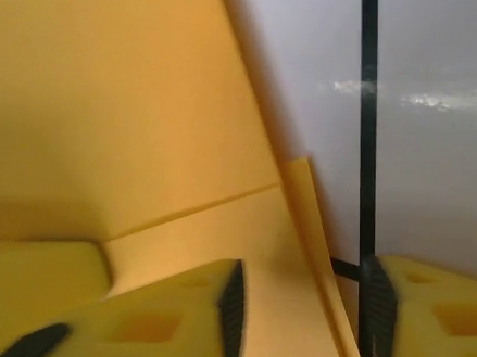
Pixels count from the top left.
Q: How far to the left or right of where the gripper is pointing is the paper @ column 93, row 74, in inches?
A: left 2.5 in
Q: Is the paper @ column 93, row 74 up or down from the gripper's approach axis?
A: up
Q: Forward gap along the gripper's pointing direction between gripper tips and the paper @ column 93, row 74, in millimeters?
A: 53 mm
